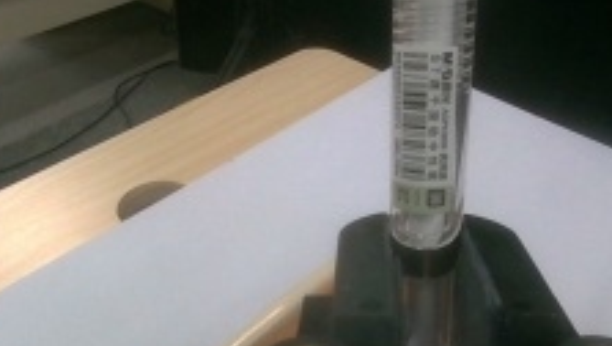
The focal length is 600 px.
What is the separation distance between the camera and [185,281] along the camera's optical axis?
1.040 feet

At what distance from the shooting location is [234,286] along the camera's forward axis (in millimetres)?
315

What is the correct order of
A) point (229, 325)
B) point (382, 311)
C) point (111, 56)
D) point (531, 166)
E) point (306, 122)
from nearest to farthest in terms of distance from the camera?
point (382, 311) → point (229, 325) → point (531, 166) → point (306, 122) → point (111, 56)

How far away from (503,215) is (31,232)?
0.953 ft

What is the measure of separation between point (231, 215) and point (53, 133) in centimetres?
141.0

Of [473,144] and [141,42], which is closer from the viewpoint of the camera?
[473,144]

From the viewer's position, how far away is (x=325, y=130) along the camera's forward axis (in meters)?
0.43

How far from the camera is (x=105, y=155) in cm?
44.0

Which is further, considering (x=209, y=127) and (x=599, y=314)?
(x=209, y=127)

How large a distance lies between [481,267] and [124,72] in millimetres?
1902

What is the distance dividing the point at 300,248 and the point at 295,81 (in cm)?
22.9

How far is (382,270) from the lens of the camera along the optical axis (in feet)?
0.28

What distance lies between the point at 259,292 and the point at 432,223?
0.779ft

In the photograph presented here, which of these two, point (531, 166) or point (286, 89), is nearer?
point (531, 166)

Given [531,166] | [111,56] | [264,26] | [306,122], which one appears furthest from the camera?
[111,56]

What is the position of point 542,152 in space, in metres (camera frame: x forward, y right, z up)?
(0.418, 0.170, 0.015)

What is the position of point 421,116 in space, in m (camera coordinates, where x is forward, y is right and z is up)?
(0.079, 0.015, 0.007)

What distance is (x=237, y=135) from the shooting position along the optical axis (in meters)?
0.46

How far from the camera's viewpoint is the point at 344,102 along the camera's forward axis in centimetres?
46.5

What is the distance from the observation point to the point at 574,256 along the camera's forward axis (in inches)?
13.16

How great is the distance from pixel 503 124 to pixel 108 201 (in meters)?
0.29

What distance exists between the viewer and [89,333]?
0.29 m

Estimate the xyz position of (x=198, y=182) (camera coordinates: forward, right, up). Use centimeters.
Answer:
(38.4, -6.6, -0.7)
